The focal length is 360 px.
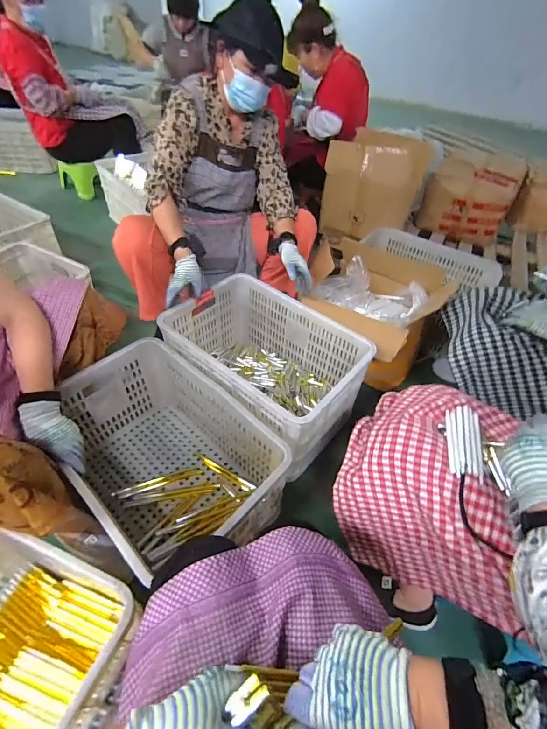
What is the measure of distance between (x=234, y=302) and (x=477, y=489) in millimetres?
865

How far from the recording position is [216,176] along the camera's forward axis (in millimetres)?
1105

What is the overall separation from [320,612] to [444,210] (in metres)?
1.817

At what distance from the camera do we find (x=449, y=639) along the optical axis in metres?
0.763

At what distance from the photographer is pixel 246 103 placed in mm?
1026

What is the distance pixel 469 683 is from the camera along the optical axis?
1.019 feet

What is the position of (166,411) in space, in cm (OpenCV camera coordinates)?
(-33.5, 14.7, 111.3)

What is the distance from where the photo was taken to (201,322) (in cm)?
112.2

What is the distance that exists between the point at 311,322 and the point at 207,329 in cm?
34.4

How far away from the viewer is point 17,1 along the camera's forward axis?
61.93 inches

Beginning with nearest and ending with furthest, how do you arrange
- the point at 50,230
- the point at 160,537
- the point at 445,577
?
the point at 445,577 < the point at 160,537 < the point at 50,230

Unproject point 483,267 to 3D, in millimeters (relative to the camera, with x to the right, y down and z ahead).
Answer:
(811, -374, 1375)

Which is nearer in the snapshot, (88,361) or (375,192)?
(88,361)

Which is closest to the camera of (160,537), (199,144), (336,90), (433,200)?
(160,537)

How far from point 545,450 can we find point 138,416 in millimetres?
963

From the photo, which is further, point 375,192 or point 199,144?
point 375,192

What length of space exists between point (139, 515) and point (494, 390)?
3.116ft

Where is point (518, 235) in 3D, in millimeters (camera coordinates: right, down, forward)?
(1215, -637, 1764)

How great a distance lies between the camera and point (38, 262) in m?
1.235

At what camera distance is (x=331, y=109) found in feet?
5.360

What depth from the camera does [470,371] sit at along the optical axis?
90.1 cm

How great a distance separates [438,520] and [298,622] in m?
0.295

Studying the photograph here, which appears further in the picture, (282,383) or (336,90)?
(336,90)
